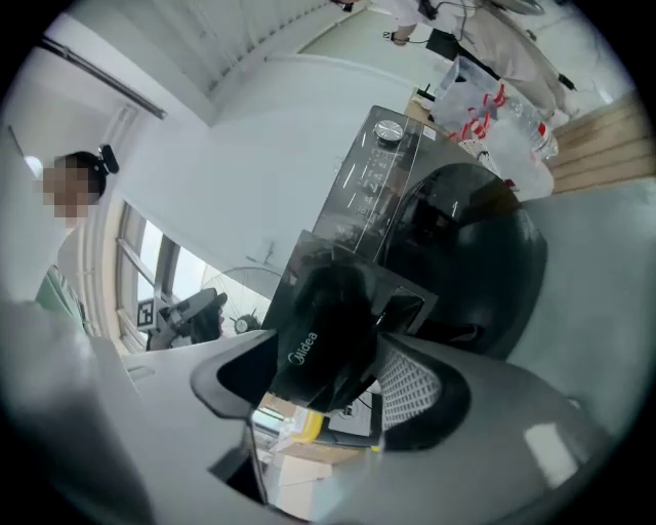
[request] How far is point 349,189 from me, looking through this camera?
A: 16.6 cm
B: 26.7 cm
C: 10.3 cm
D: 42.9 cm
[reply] B
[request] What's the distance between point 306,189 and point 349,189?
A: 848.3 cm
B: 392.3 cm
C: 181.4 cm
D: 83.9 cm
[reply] D
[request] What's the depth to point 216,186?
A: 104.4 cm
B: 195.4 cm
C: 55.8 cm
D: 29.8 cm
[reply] A
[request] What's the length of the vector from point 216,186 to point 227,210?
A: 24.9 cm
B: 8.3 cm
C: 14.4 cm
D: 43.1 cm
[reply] A
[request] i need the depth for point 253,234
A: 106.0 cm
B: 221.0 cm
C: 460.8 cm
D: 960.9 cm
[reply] A
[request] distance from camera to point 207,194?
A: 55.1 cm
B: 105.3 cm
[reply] B
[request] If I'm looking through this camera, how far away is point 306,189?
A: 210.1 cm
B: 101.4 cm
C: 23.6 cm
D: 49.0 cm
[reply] B
